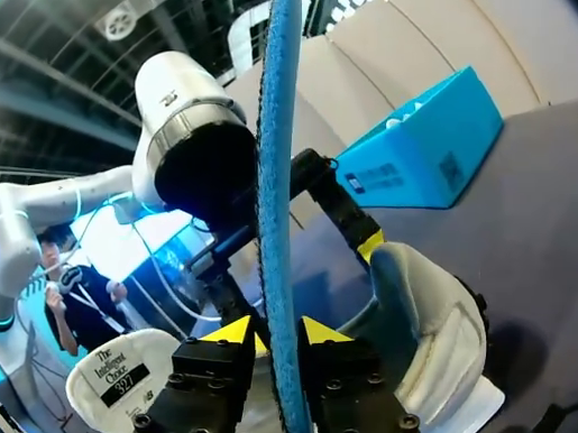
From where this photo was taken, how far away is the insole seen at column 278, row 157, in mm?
68
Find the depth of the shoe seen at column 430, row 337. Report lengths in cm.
6.7
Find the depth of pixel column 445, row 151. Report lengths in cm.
28.2
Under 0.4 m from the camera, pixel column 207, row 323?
No
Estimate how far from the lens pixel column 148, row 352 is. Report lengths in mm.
98
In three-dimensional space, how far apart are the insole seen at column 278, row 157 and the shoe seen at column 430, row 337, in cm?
8.1
